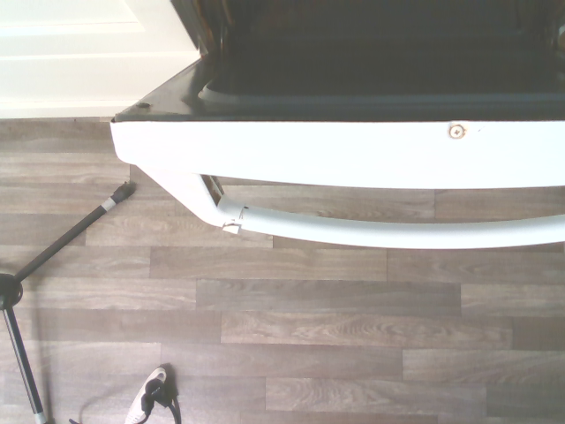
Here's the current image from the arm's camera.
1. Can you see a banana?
Nope
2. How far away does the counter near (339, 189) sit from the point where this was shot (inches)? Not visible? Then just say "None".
None
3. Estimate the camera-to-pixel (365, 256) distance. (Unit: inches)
42.5
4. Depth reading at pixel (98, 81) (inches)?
33.6
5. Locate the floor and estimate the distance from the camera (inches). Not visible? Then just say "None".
(282, 336), 42.3 inches
